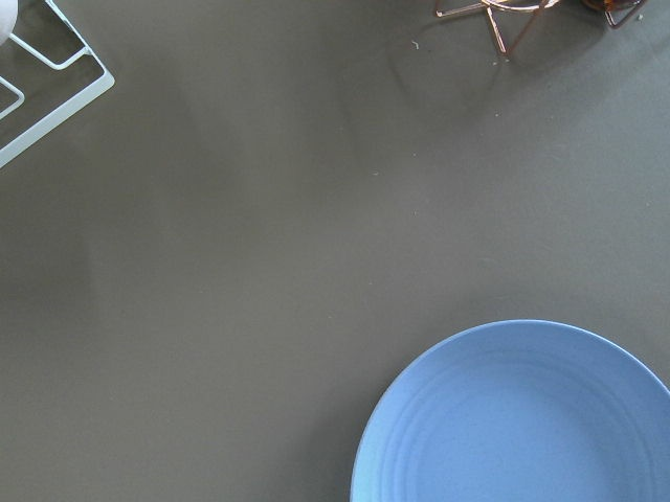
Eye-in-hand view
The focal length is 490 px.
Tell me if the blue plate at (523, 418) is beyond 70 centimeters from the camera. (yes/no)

No.

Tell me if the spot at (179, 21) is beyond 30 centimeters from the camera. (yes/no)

Yes.

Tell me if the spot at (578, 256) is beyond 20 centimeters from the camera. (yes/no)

Yes.

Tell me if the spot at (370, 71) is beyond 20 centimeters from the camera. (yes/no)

Yes.

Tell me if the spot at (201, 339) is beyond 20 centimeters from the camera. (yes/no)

Yes.

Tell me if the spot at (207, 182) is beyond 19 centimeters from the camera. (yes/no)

Yes.

